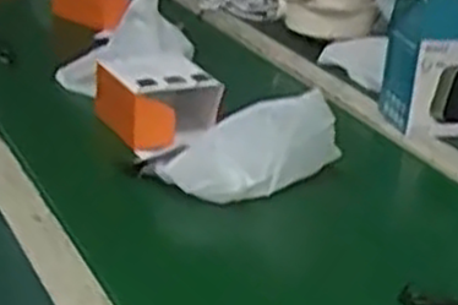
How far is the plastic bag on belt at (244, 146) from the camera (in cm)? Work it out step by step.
Opposite edges: (163, 182), (327, 103)
Actual span ~ 16.5 cm
Apparent span = sqrt((327 - 163)**2 + (182 - 103)**2) = 182 px
Focal length ~ 930 px
Depth = focal length * actual span / apparent span = 930 * 16.5 / 182 = 84.3 cm
